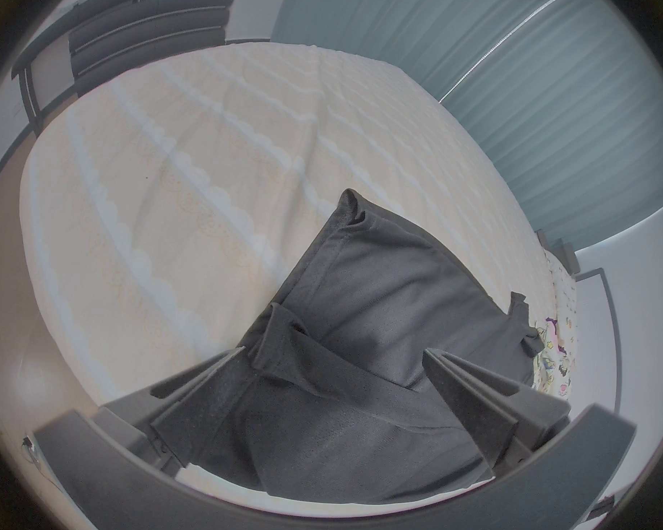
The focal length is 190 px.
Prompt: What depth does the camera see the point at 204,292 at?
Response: approximately 11.0 centimetres

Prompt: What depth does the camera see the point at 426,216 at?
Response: approximately 23.9 centimetres

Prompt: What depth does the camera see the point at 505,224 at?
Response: approximately 44.9 centimetres

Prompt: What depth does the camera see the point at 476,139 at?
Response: approximately 95.2 centimetres

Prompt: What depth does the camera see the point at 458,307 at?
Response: approximately 20.2 centimetres

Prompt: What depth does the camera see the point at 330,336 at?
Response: approximately 13.1 centimetres

